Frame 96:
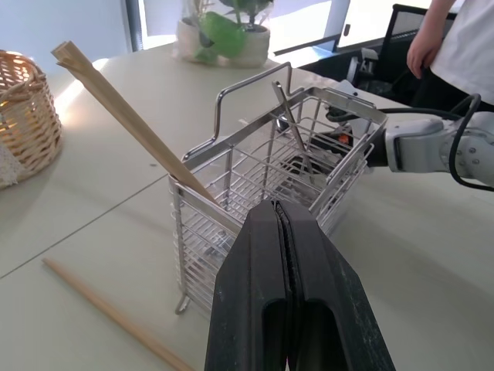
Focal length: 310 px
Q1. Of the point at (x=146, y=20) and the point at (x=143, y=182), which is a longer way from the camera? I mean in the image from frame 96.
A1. When the point at (x=146, y=20) and the point at (x=143, y=182) are compared by camera distance, the farther is the point at (x=146, y=20).

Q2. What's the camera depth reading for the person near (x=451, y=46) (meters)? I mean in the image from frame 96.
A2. The camera sees the person near (x=451, y=46) at a depth of 0.826 m.

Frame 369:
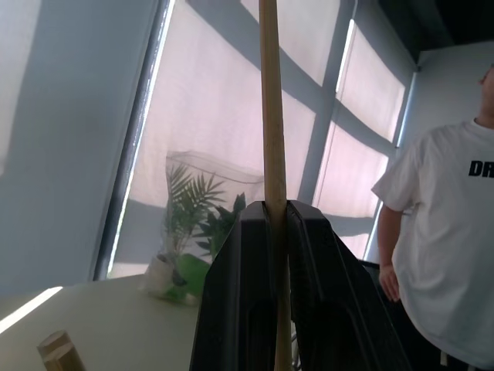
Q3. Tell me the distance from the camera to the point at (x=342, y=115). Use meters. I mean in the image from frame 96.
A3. The z-distance from the camera to the point at (x=342, y=115) is 0.315 m.

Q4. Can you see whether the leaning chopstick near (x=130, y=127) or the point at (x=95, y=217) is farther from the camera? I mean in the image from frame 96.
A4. When the leaning chopstick near (x=130, y=127) and the point at (x=95, y=217) are compared by camera distance, the farther is the point at (x=95, y=217).

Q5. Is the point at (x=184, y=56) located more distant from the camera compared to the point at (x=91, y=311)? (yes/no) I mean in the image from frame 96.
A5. Yes

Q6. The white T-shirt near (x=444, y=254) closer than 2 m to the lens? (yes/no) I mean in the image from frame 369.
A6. Yes

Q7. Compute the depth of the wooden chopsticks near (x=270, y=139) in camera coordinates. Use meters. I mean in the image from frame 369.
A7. The z-distance from the camera to the wooden chopsticks near (x=270, y=139) is 0.095 m.

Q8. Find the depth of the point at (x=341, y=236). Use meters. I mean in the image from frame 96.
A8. The point at (x=341, y=236) is at a depth of 0.352 m.

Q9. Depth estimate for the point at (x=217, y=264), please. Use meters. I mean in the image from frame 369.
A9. The point at (x=217, y=264) sits 0.069 m from the camera.

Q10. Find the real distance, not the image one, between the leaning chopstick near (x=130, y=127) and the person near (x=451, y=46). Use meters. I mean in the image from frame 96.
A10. The 3D distance between the leaning chopstick near (x=130, y=127) and the person near (x=451, y=46) comes to 0.982 m.

